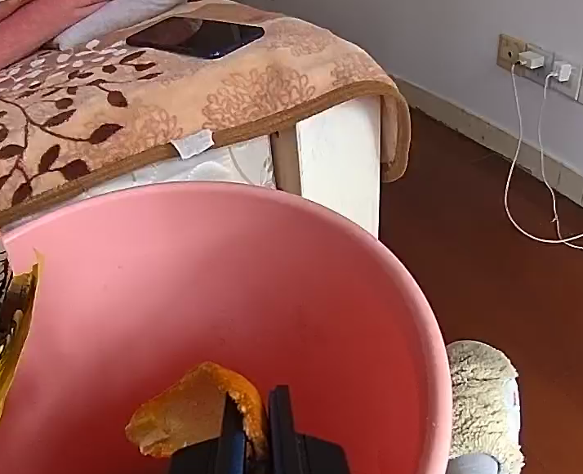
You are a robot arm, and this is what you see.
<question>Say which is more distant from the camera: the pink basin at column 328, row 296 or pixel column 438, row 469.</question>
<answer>the pink basin at column 328, row 296</answer>
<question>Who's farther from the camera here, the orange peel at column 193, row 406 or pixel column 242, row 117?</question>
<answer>pixel column 242, row 117</answer>
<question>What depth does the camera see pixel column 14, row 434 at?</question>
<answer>22.3 cm</answer>
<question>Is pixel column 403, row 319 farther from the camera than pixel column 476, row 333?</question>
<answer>nope</answer>
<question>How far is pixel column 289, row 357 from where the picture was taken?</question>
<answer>25.5 cm</answer>
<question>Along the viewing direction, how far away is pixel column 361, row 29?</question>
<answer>163.2 cm</answer>
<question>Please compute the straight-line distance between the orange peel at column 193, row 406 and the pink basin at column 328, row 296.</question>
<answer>9.9 cm</answer>
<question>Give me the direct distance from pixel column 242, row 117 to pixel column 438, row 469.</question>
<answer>36.0 cm</answer>
